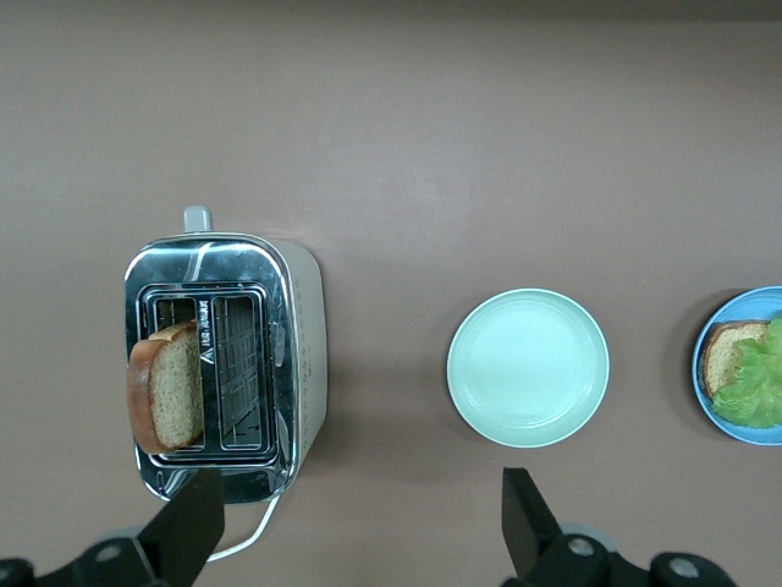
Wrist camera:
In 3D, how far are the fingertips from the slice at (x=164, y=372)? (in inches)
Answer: about 11.4 inches
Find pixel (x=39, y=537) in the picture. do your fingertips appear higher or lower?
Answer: higher
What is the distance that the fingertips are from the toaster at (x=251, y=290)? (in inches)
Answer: about 11.1 inches
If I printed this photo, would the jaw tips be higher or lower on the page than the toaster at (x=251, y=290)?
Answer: lower
